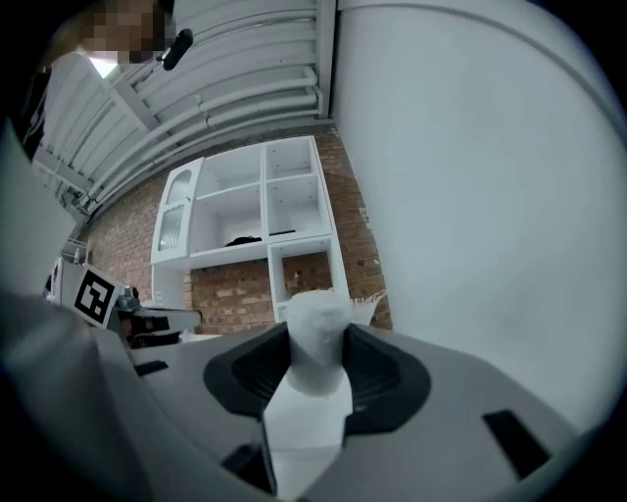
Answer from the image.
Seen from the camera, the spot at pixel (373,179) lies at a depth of 0.78 meters.
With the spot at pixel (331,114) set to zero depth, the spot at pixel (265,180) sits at -0.54 meters.
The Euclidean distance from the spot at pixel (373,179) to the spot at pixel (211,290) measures 1.23 meters.
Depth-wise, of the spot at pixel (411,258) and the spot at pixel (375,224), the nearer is the spot at pixel (411,258).
